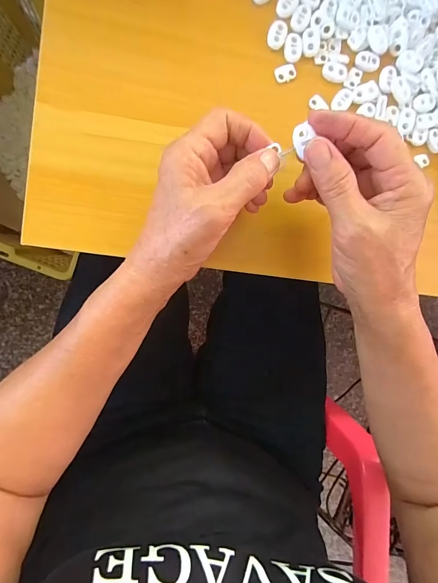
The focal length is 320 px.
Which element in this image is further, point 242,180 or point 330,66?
point 330,66

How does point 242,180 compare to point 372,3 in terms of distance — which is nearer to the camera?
point 242,180

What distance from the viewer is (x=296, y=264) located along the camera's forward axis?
11.30 inches

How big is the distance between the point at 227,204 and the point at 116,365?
155mm

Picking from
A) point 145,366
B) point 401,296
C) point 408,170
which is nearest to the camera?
point 408,170

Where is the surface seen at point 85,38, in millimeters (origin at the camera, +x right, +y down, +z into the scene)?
(-103, -196, 245)

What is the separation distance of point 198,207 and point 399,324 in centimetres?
16.0

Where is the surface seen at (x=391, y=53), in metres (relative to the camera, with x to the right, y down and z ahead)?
(0.156, -0.214, 0.285)

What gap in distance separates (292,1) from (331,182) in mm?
189

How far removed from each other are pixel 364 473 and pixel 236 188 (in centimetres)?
36.2

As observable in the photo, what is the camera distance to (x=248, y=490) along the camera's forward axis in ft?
1.031

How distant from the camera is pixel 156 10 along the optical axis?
0.841ft

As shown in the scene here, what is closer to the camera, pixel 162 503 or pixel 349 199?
pixel 349 199

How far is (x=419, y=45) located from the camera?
0.925 feet

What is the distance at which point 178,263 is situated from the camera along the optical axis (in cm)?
21.0

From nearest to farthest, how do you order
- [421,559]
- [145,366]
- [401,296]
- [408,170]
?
1. [408,170]
2. [401,296]
3. [421,559]
4. [145,366]

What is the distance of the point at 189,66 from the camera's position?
0.902ft

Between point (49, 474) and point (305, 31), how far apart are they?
0.425 meters

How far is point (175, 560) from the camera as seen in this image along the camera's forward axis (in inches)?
7.78

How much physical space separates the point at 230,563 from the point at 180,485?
117 mm

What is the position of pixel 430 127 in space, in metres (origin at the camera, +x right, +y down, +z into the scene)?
(0.195, -0.152, 0.293)

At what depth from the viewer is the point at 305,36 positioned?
0.891ft

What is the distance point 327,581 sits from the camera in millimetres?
206
